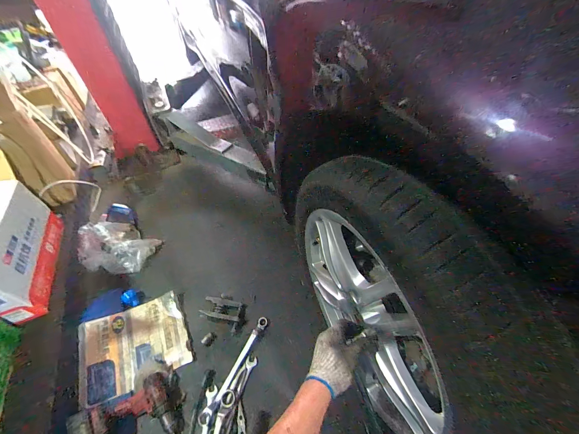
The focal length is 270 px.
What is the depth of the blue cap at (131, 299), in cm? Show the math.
Endpoints: (120, 298), (139, 298)
Physical size ≈ 7.2 cm
Size in the image = 139 − 120 = 19 px
Distance from the camera = focal length × physical size / size in the image = 270 × 7.2 / 19 = 102.3 cm
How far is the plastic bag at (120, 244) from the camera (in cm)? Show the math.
Endpoints: (78, 236), (162, 245)
Physical size ≈ 35.2 cm
Size in the image = √((162 − 78)² + (245 − 236)²) = 84 px
Distance from the camera = focal length × physical size / size in the image = 270 × 35.2 / 84 = 113.1 cm
